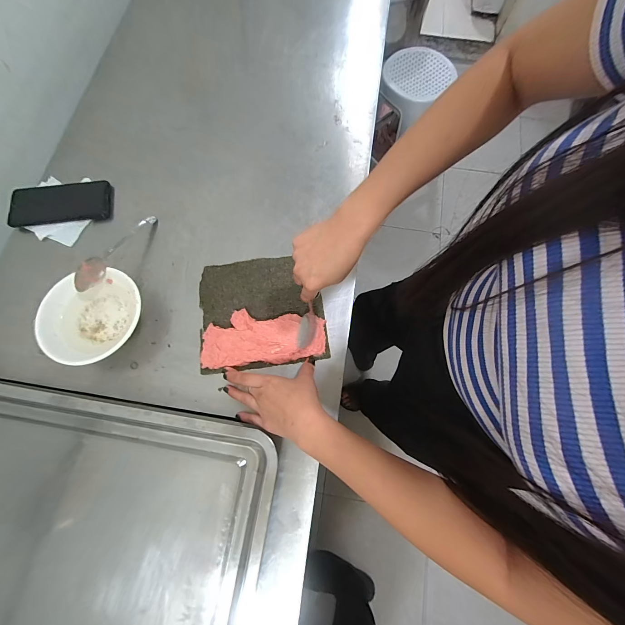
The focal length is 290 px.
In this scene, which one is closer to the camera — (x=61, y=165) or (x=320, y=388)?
(x=320, y=388)

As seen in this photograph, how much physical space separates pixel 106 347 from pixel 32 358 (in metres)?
0.139

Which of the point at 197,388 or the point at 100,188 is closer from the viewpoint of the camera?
the point at 197,388

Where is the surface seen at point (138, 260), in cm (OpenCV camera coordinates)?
(-29.7, -8.9, 49.8)

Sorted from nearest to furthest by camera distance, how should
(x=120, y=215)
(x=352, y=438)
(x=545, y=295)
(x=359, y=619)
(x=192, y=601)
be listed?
(x=545, y=295)
(x=352, y=438)
(x=192, y=601)
(x=120, y=215)
(x=359, y=619)

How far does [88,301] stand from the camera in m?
0.462

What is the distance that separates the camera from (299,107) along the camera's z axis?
1.951ft

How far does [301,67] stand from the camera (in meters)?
0.618

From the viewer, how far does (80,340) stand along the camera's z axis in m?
0.442

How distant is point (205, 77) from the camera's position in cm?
60.6

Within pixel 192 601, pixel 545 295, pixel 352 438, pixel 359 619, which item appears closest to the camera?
pixel 545 295

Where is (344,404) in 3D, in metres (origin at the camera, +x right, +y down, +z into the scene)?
(0.128, 0.368, 1.170)

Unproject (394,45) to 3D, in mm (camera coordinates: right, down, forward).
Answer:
(323, -1054, 1154)

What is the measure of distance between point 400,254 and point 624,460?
1.384 m

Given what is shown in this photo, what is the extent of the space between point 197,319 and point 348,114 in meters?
0.503

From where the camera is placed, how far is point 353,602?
0.876m

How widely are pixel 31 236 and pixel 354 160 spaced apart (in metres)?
0.592

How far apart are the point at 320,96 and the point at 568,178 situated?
2.012ft

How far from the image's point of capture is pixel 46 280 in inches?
19.69

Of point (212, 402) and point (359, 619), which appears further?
point (359, 619)

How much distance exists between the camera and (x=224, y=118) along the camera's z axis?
22.70 inches

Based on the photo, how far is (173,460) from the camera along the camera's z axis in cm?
40.8

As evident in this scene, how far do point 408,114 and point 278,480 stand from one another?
131.2 centimetres
